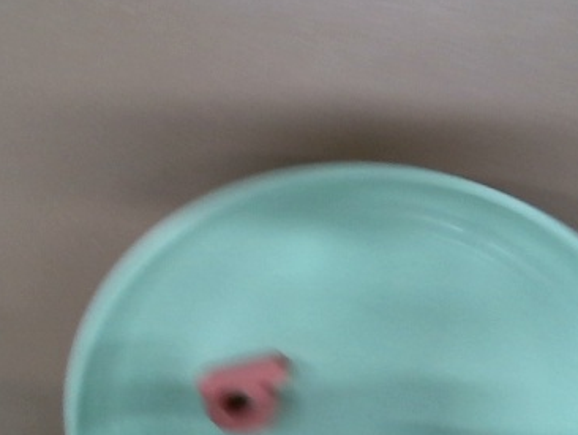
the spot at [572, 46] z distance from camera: 0.172 meters
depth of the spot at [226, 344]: 0.206 meters
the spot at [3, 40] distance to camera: 0.200 meters
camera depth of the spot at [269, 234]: 0.191 meters
